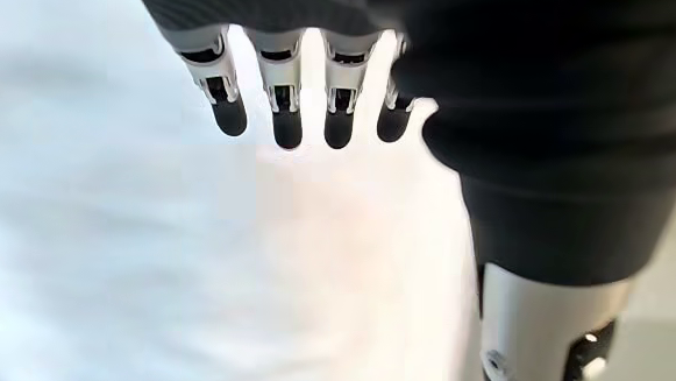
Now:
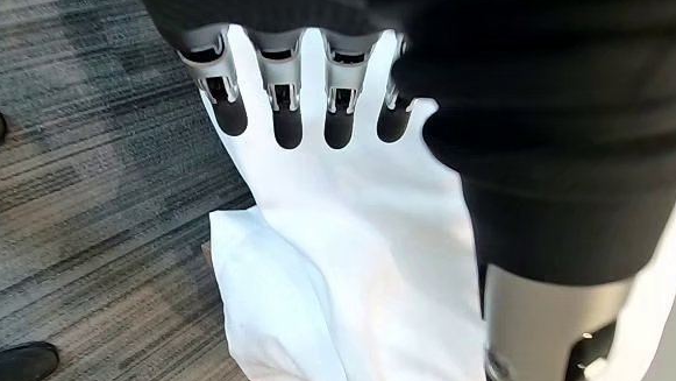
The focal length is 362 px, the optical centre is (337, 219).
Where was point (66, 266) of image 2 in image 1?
out of view
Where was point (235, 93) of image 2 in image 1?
on the gripper
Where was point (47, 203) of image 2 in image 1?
out of view
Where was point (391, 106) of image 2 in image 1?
on the gripper
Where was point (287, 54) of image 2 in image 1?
on the gripper
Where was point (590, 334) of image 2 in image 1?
on the gripper
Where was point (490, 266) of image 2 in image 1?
on the gripper
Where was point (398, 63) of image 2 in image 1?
on the gripper
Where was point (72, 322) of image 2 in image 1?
out of view
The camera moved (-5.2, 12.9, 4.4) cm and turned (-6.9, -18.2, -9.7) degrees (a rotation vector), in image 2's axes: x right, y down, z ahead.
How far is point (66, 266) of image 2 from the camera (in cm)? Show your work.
Match in image 1: out of view, so can't triangulate
Depth by eye ≈ 55.0 cm
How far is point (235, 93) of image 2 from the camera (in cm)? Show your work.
Match in image 1: it moves with the camera, so can't triangulate
Depth by eye ≈ 14.5 cm
